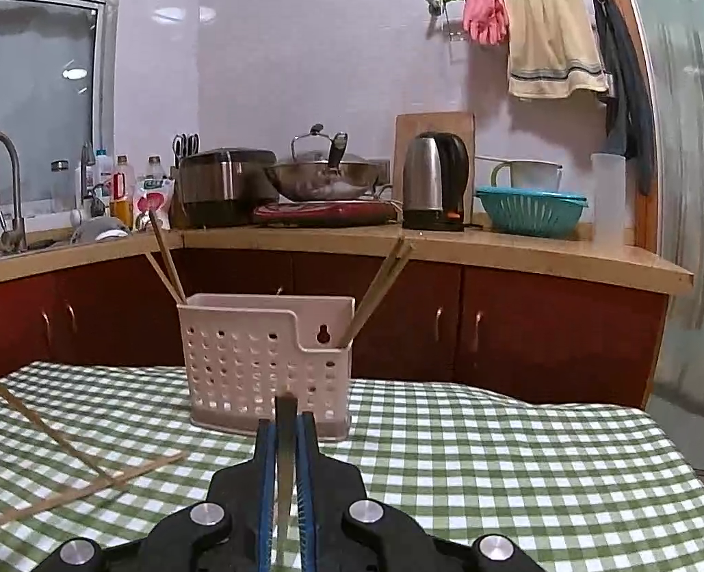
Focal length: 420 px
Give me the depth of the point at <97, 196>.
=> From where the picture was taken, the point at <97, 196> is about 119 centimeters away.
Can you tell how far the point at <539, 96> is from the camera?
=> The estimated depth of the point at <539, 96> from the camera is 100 centimeters.
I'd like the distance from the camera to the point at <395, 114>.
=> From the viewpoint of this photo, the point at <395, 114> is 129 centimeters away.
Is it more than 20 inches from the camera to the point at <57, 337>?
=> Yep
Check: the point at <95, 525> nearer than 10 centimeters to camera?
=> Nope
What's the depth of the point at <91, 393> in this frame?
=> The depth of the point at <91, 393> is 50 centimeters.
